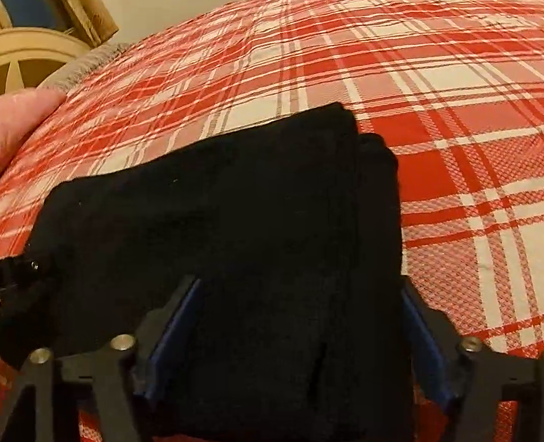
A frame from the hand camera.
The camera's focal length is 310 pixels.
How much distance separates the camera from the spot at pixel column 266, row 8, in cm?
68.4 cm
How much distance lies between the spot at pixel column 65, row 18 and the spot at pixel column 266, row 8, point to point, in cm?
156.4 cm
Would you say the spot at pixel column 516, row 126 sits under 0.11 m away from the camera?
no
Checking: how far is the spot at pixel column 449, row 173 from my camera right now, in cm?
14.1 cm
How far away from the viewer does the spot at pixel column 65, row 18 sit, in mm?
1285 mm
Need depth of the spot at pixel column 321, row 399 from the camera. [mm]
84 mm
